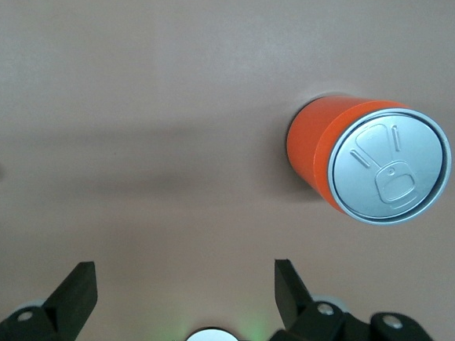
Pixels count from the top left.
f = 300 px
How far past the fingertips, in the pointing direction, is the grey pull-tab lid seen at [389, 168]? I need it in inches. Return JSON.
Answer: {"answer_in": 10}
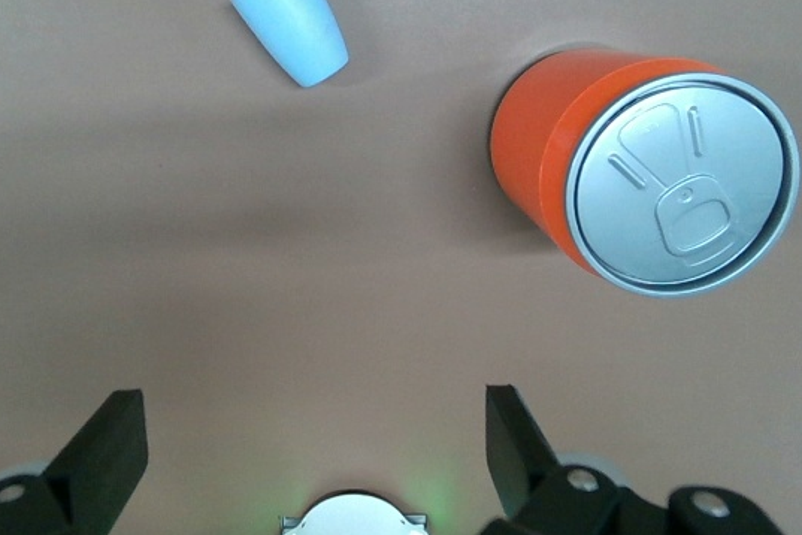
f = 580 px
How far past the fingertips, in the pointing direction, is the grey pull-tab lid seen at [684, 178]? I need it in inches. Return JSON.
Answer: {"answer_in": 10}
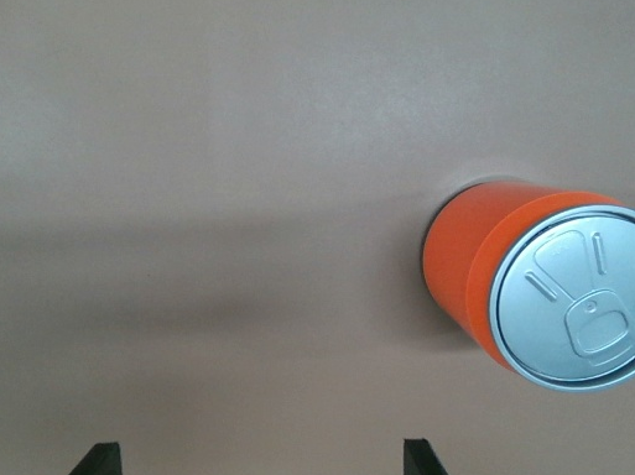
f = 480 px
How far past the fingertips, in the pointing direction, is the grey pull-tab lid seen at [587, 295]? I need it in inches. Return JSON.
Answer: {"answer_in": 9}
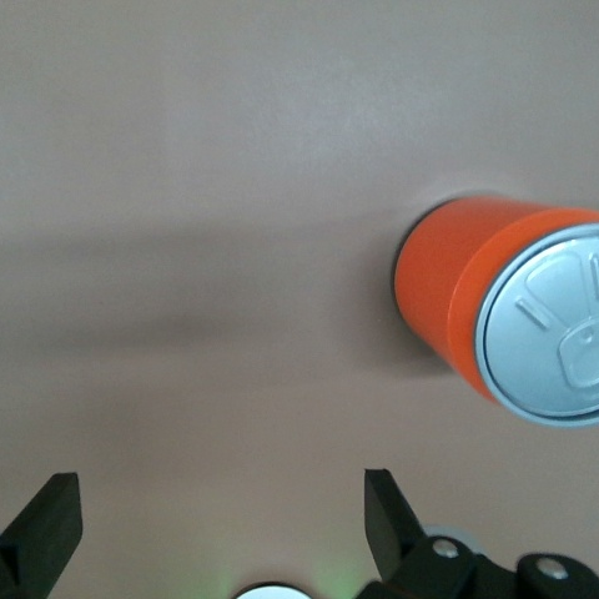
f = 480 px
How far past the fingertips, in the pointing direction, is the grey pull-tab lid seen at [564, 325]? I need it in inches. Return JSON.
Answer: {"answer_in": 8}
